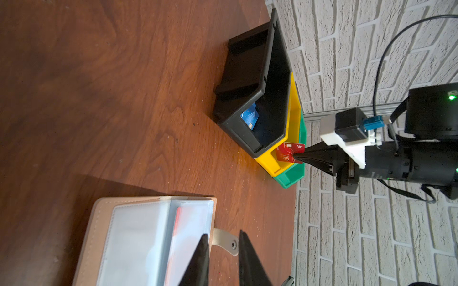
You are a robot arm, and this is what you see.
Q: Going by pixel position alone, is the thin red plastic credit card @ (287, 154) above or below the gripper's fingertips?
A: Above.
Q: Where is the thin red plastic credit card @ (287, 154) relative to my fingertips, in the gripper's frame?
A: Right 141 millimetres, down 90 millimetres, forward 253 millimetres.
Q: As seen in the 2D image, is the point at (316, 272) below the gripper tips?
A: Yep.
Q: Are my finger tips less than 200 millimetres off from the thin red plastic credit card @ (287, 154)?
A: Nope.
